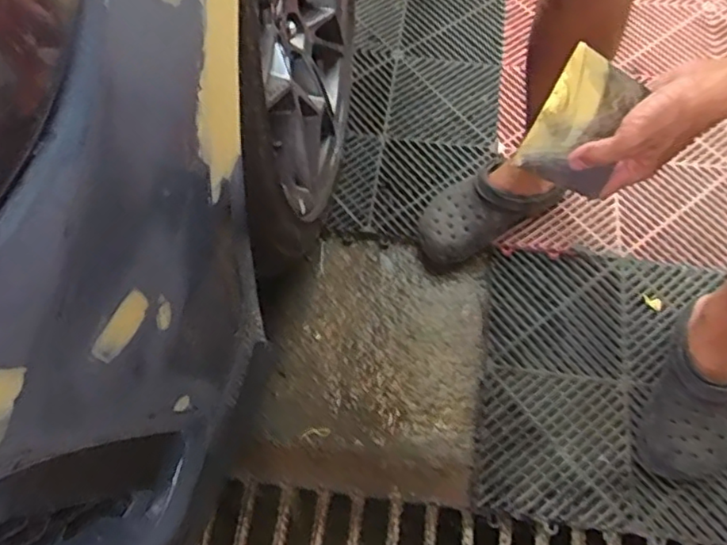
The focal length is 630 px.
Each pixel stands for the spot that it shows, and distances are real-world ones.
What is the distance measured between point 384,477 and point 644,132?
1.890 ft

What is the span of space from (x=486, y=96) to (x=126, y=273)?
934mm

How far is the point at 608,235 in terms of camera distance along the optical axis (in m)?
1.038

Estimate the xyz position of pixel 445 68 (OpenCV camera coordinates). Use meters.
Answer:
(0.158, -0.390, 1.198)

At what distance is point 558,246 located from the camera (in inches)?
39.89

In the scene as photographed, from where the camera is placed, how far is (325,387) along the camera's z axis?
0.925 meters

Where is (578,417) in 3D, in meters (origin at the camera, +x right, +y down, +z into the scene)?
(0.307, 0.207, 0.896)

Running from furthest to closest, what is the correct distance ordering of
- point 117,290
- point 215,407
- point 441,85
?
point 441,85 → point 215,407 → point 117,290

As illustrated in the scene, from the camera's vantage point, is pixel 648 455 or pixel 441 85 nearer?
pixel 648 455

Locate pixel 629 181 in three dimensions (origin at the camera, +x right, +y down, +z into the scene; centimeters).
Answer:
(24.2, -8.3, 56.9)

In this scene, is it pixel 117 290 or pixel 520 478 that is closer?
pixel 117 290

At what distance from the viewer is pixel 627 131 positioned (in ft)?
1.708

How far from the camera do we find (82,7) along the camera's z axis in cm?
31.4

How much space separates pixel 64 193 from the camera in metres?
0.325

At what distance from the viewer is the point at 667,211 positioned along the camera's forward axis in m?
1.075

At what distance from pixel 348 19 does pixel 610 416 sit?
74.4 cm

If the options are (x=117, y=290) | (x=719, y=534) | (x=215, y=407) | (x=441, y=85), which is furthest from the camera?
(x=441, y=85)

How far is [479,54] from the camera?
1221mm

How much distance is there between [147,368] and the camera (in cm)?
43.6

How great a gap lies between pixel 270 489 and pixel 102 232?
68.5 centimetres

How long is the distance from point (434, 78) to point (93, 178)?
0.951 meters

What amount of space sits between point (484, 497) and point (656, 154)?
1.657 feet

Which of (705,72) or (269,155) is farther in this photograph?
(269,155)
